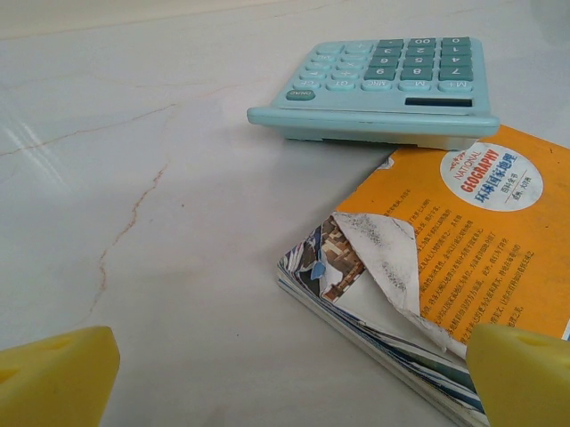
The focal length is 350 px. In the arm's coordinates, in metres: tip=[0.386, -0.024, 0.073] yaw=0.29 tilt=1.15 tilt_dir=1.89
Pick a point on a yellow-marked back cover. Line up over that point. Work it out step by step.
Yellow-marked back cover: pixel (485, 206)
Where the gripper would land: (302, 390)
Offset right in the picture ~ 0.092 m
Offset up in the picture ~ 0.079 m
Picture right, in the arm's axes = (cos(yaw), sin(yaw)) = (cos(0.29), sin(0.29)) = (0.958, 0.286)
Picture up, in the arm's axes = (-sin(yaw), cos(yaw)) = (-0.286, 0.958)
Move = offset right * picture right + offset up * picture up = 0.092 * (0.958, 0.286) + 0.079 * (-0.286, 0.958) = (0.066, 0.102) m
Target = tip + move = (0.386, -0.024) + (0.066, 0.102) = (0.452, 0.078) m
Distance to move = sqrt(0.066**2 + 0.102**2) = 0.121 m
Lined up before moving (within 0.02 m)? 0.121 >= 0.02, so no
